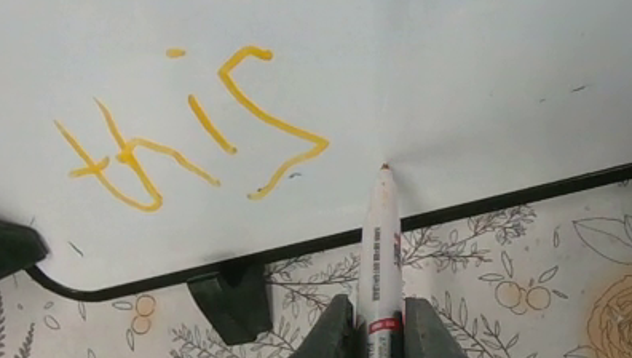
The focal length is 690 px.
how far is pixel <369, 87> from pixel <353, 216> in real life
A: 50 millimeters
B: 30 millimeters
A

What distance is pixel <177, 344> from the camera at?
A: 554 millimeters
B: 143 millimeters
C: 281 millimeters
D: 72 millimeters
C

What is the depth value of pixel <343, 168>?
A: 220 millimeters
B: 96 millimeters
C: 146 millimeters
D: 64 millimeters
A

What distance is there between pixel <177, 344> and pixel <343, 168>?
A: 75 millimeters
B: 50 millimeters
C: 113 millimeters
D: 170 millimeters
C

Tell me the distance from the viewpoint to pixel <237, 237>.
A: 377 millimeters
B: 245 millimeters
B

Range to pixel <224, 288>?
A: 397 millimeters
B: 241 millimeters
B

distance camera pixel <353, 216>
A: 159 millimeters
B: 109 millimeters
C: 232 millimeters
D: 75 millimeters
C

